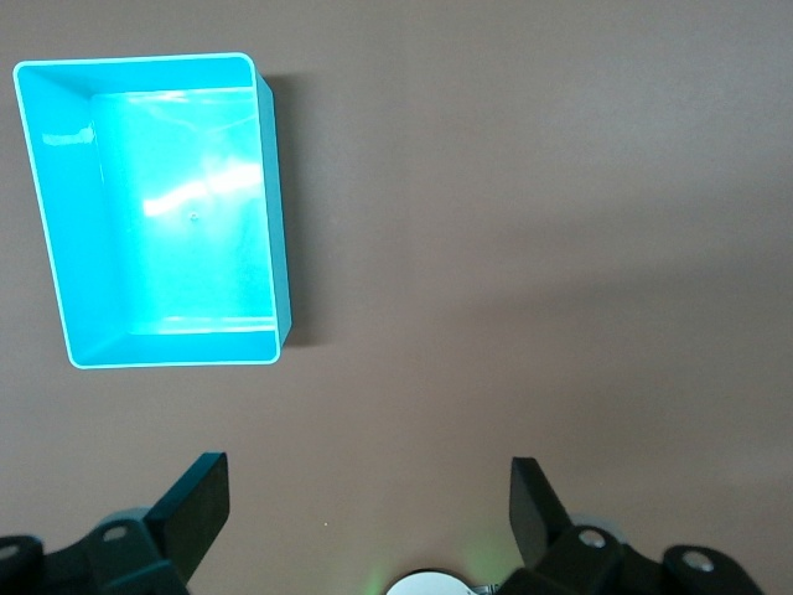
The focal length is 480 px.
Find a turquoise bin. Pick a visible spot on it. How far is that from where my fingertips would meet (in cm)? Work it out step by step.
Where the fingertips would meet: at (370, 484), depth ≈ 16.4 cm
Turquoise bin: at (153, 151), depth ≈ 58.5 cm
Ahead = object depth − fingertip depth = 58.5 − 16.4 = 42.1 cm
Right of the fingertips ≈ -29.3 cm
Down from the fingertips ≈ -24.8 cm
Straight-line distance = √(ahead² + right² + down²) = √(42.1² + (-29.3)² + (-24.8)²) = 57.0 cm
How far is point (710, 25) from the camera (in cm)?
54.7
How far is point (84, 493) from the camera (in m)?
0.685
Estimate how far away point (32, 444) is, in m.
0.669
